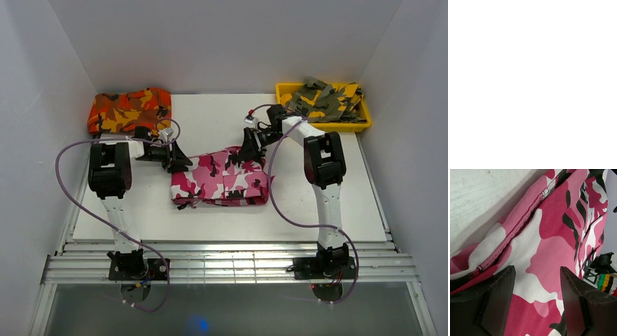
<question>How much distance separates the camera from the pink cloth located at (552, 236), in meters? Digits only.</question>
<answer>0.180</answer>
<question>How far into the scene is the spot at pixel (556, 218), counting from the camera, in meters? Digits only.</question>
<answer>0.176</answer>
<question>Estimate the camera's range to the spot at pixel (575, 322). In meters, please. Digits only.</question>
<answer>0.079</answer>
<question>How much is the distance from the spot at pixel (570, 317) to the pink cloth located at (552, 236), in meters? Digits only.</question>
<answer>0.106</answer>
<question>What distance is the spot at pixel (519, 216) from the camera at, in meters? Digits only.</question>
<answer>0.129</answer>
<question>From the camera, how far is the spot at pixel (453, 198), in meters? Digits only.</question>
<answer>0.088</answer>
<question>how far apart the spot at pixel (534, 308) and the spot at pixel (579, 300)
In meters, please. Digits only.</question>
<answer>0.123</answer>
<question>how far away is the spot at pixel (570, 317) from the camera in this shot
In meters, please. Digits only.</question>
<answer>0.092</answer>
